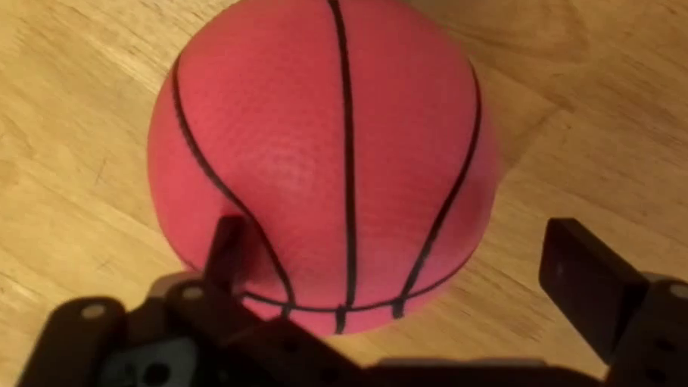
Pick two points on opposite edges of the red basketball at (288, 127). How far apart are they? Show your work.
Actual size ≈ 10.6 cm
Opposite edges: (182, 51), (468, 256)
Size in the image = sqrt((468 - 182)^2 + (256 - 51)^2) = 352 px
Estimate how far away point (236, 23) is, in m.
0.162
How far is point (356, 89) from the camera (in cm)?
14.7
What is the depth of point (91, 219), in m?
0.291
